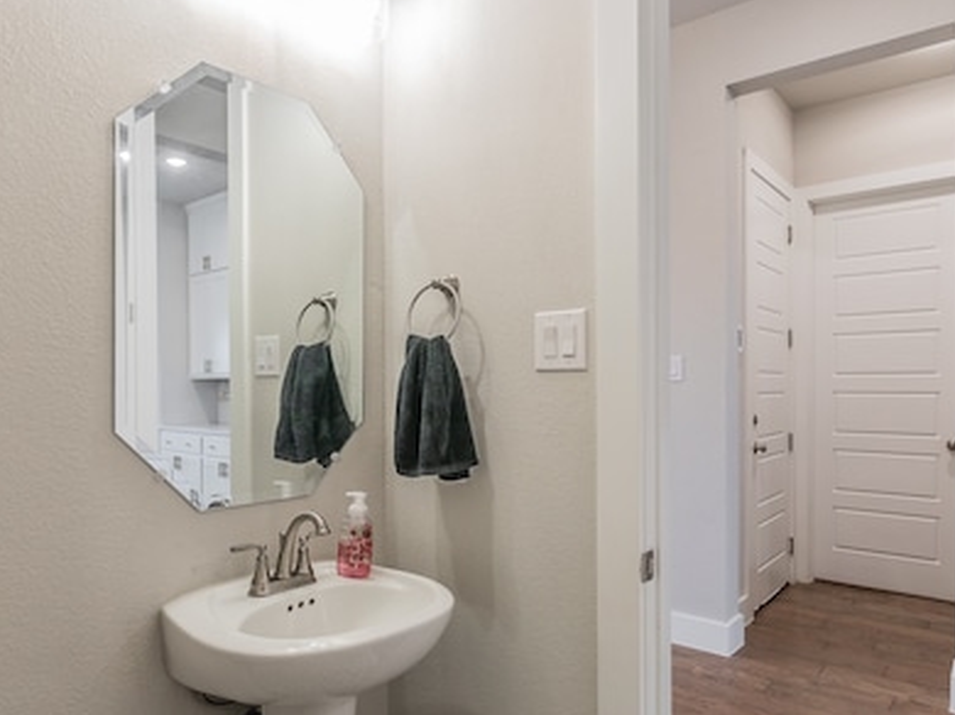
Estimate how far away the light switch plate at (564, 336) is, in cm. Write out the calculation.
Endpoints: (560, 310), (560, 372)
True size ≈ 11.8 cm
Apparent size = 372 - 310 = 62 px
Focal length ≈ 660 px
Depth = focal length × true size / apparent size = 660 × 11.8 / 62 = 125.6 cm
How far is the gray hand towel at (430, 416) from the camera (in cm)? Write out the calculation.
Endpoints: (438, 334), (438, 478)
True size ≈ 29.8 cm
Apparent size = 478 - 334 = 144 px
Depth = focal length × true size / apparent size = 660 × 29.8 / 144 = 136.6 cm
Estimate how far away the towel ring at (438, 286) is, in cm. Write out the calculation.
Endpoints: (444, 276), (444, 338)
True size ≈ 13.4 cm
Apparent size = 338 - 276 = 62 px
Depth = focal length × true size / apparent size = 660 × 13.4 / 62 = 142.6 cm
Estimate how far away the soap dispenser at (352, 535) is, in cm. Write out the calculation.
Endpoints: (358, 491), (353, 579)
True size ≈ 18.1 cm
Apparent size = √((358 - 353)² + (579 - 491)²) = 88 px
Depth = focal length × true size / apparent size = 660 × 18.1 / 88 = 135.8 cm
